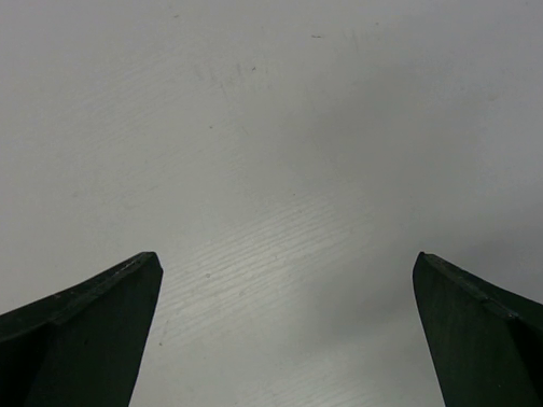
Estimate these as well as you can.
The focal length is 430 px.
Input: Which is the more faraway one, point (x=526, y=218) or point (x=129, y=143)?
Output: Point (x=129, y=143).
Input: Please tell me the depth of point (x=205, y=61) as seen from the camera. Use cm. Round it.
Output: Around 35 cm.
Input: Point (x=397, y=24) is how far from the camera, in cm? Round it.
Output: Around 32 cm.
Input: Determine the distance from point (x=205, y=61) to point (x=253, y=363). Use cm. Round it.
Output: Around 24 cm.
